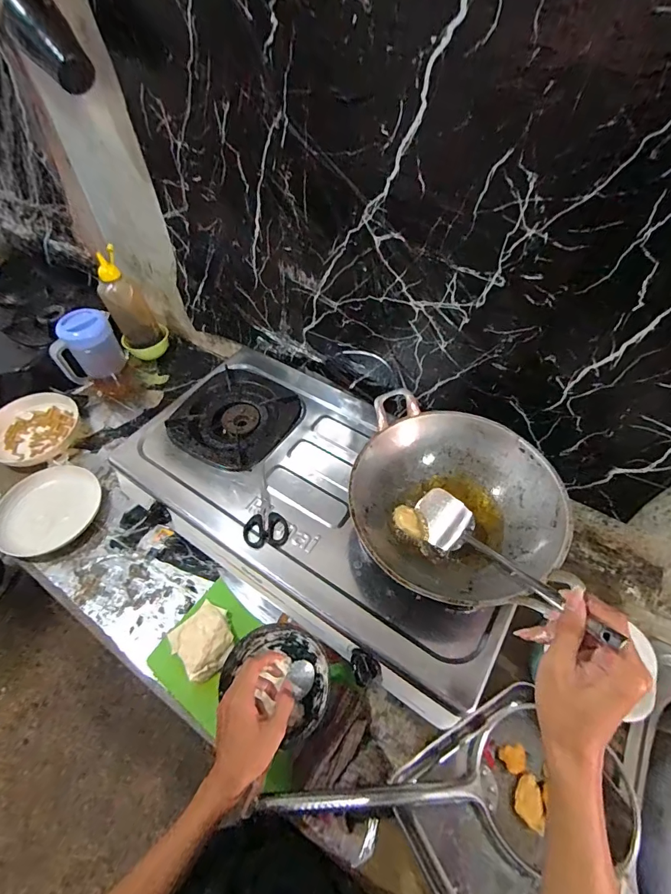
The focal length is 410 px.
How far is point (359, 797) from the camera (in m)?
0.478
